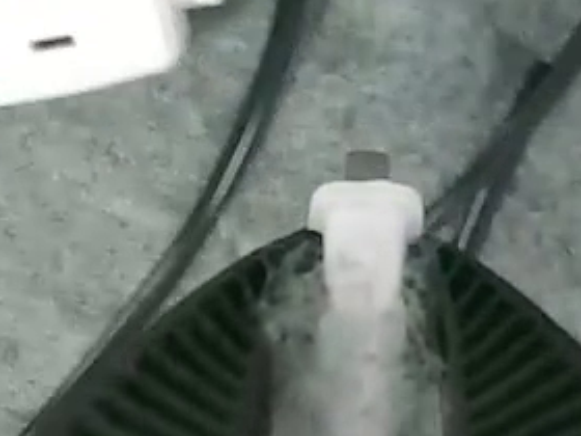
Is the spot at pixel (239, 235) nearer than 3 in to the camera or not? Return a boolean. False
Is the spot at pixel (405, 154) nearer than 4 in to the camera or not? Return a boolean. False
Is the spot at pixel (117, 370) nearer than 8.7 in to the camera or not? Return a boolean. True
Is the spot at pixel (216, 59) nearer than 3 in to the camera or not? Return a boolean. False
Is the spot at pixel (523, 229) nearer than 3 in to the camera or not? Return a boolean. False
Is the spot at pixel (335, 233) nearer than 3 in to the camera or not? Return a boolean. False
